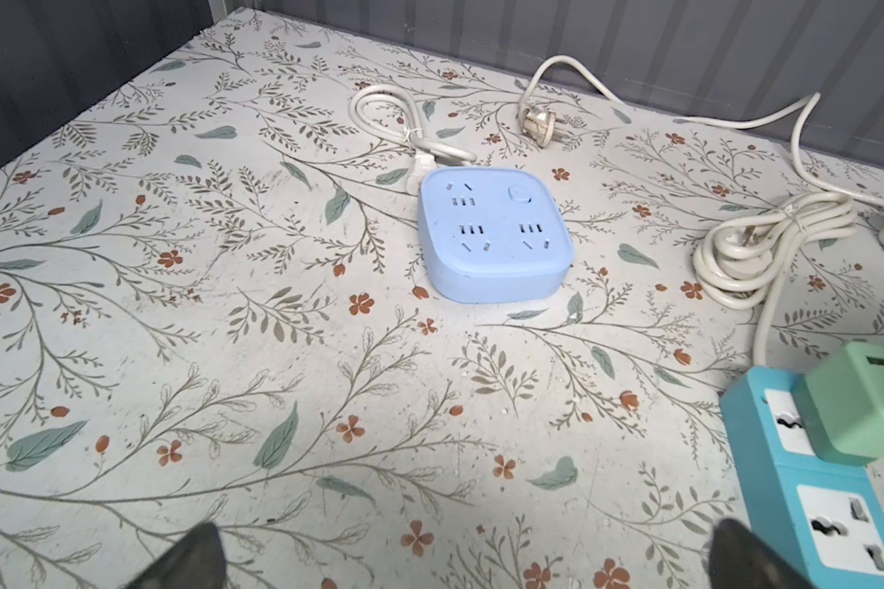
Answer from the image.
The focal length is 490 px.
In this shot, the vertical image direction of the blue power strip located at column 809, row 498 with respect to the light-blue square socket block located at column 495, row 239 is down.
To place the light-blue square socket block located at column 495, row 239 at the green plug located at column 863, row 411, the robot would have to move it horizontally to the right in the image.
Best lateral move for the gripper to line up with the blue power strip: right.
